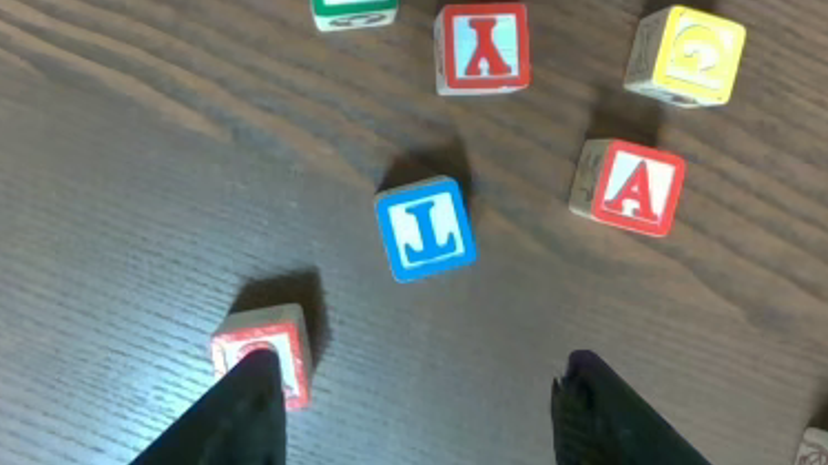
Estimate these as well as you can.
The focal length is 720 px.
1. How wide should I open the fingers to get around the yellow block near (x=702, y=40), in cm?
Maybe 3.0 cm.
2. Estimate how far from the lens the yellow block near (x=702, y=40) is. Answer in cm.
Somewhere near 26.1 cm.
